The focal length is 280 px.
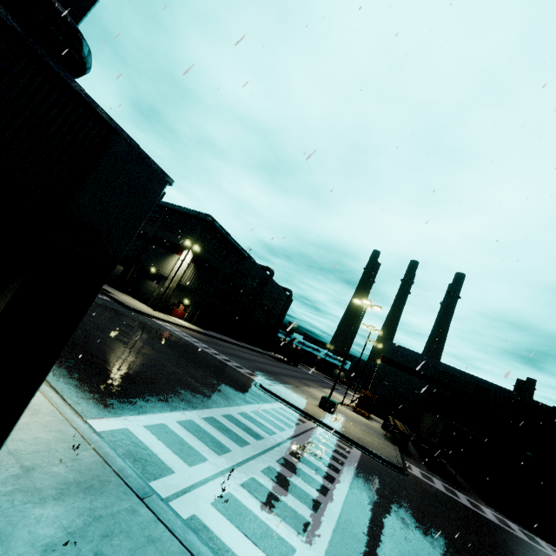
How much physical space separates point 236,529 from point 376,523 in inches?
223

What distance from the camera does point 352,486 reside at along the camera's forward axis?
10.7 metres

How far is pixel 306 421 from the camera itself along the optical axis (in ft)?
57.4

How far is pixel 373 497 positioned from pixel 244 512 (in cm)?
710

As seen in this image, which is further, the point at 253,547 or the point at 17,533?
the point at 253,547

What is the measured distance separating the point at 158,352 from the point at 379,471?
45.4 ft

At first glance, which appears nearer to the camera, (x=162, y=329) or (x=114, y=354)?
(x=114, y=354)

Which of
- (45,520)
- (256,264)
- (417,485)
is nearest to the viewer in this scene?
(45,520)

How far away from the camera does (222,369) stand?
21.0 metres

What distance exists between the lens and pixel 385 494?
38.0 ft

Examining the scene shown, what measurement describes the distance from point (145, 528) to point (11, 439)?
9.05 ft

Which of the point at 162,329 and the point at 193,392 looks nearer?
the point at 193,392

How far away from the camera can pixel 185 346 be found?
2309 centimetres

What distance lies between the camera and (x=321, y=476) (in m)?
10.2

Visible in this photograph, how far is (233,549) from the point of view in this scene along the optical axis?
5059 millimetres

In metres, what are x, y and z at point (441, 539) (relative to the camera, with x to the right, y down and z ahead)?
(5.86, 9.34, 9.95)

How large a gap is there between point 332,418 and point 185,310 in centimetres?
2731

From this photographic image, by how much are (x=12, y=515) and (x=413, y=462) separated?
25.1 m

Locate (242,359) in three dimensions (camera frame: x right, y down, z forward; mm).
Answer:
(-4184, 9660, 33062)

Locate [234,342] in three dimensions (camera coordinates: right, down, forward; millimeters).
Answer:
(-7363, 10862, 46656)

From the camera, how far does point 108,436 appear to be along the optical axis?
651cm

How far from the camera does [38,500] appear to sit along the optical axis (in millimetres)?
3895

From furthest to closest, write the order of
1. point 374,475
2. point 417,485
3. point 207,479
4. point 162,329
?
point 162,329 > point 417,485 > point 374,475 > point 207,479
